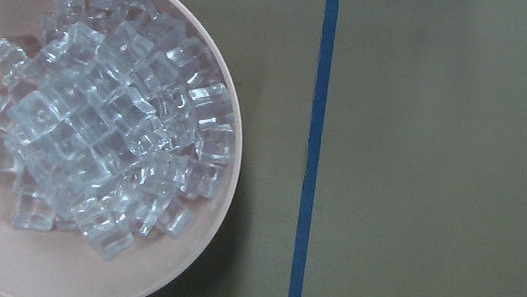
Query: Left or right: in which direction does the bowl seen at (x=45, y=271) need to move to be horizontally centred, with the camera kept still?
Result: right
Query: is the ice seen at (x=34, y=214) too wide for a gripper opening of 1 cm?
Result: Yep
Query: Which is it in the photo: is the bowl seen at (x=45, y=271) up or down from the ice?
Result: down
